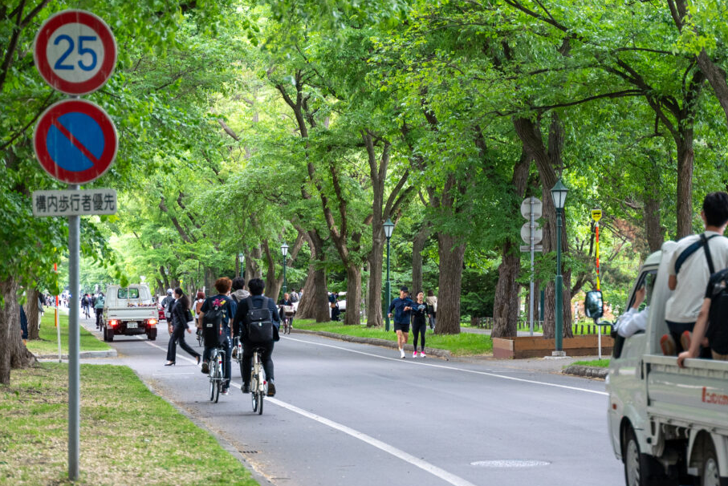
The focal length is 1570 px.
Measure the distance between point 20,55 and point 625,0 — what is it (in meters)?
20.3

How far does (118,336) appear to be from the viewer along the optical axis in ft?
207

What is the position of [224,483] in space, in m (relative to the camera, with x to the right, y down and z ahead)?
(-1.12, 1.92, 12.47)

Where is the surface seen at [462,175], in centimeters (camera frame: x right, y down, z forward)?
(290, -199, 4641)

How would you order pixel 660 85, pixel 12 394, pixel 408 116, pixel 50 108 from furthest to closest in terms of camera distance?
1. pixel 408 116
2. pixel 660 85
3. pixel 12 394
4. pixel 50 108

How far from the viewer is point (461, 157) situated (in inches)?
1587

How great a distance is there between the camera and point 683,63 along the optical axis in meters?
32.9

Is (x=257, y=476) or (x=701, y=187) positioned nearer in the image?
(x=257, y=476)

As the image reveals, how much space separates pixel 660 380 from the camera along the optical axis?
34.9 ft

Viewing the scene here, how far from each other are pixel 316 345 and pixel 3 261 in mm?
37172

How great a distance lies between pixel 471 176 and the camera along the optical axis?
1810 inches

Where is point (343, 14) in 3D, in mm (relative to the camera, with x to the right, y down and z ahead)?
(-176, -1998, 13837)

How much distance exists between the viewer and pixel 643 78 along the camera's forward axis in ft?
112

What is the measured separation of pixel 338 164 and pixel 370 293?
7286mm

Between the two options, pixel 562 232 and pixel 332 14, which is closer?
pixel 332 14

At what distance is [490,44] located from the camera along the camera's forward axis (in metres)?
38.8

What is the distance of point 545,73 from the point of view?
3500 cm

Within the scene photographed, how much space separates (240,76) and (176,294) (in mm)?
17325

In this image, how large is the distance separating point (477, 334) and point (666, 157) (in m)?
14.0

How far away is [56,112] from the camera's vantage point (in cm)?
1155

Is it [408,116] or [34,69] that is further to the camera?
[408,116]

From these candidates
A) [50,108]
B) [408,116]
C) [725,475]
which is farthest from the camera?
[408,116]

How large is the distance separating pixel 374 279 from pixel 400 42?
29.0m
